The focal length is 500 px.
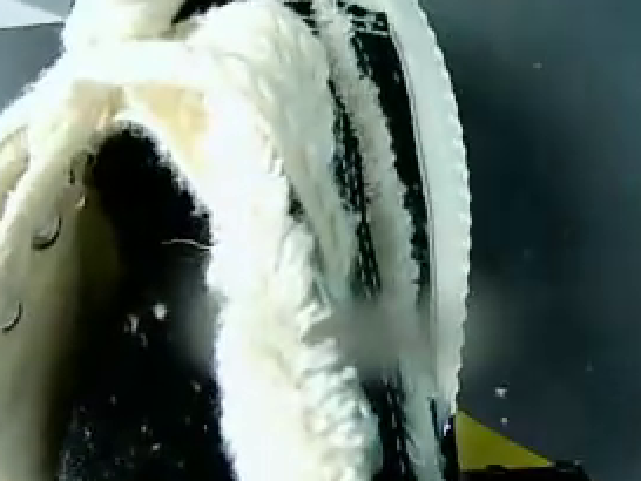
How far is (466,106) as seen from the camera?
0.188m

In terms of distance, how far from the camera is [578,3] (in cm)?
17.0

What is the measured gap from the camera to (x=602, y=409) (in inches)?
6.98

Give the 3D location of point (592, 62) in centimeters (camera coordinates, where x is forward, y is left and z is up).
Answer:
(17.0, -10.7, 7.4)

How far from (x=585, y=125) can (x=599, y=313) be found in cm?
7.8

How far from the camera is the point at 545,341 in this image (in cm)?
18.4

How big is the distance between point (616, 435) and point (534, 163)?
125 millimetres

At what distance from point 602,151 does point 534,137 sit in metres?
0.029

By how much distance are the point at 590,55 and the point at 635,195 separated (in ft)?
0.202

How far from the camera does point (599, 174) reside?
172 millimetres

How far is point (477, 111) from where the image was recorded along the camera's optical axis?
0.187m

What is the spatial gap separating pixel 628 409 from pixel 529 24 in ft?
0.562

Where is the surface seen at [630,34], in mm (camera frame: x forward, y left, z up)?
(163, -123, 88)

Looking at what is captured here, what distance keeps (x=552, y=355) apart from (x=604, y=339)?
0.076ft

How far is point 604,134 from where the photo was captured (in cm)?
17.1

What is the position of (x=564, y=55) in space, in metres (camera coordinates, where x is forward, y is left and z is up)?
(0.174, -0.096, 0.077)

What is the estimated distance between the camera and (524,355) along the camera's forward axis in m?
0.188

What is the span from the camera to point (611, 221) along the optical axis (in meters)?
0.172
